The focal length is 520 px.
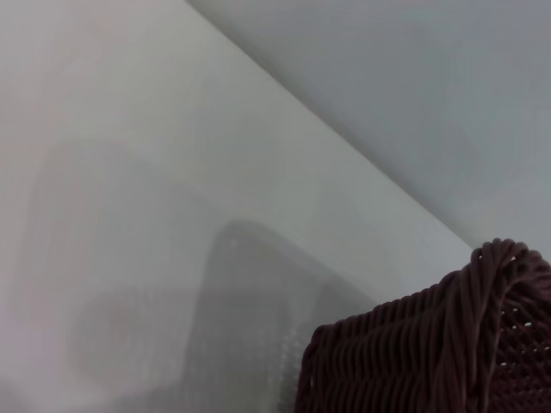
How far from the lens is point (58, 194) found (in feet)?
0.687

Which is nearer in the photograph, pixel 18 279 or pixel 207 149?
pixel 18 279

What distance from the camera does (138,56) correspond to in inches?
10.57

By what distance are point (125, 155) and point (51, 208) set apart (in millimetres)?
47

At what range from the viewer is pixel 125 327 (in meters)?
0.213

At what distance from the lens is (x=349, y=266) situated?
35.8 cm

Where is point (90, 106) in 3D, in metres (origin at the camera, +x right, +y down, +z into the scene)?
(-0.080, -0.046, 0.236)

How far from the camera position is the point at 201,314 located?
24.5cm

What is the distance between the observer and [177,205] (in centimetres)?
25.6

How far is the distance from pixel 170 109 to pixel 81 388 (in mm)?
144

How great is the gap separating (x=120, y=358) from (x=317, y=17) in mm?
240

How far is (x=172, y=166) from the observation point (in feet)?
0.859

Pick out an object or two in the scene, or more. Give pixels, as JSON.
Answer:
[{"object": "basket", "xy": [448, 353]}]

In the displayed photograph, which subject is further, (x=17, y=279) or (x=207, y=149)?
(x=207, y=149)

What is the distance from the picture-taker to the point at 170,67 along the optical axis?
0.934 feet

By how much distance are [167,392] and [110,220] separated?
0.076m

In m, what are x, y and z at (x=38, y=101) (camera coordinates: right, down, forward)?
(-0.095, -0.044, 0.216)

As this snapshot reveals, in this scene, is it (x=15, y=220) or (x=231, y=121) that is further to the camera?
(x=231, y=121)
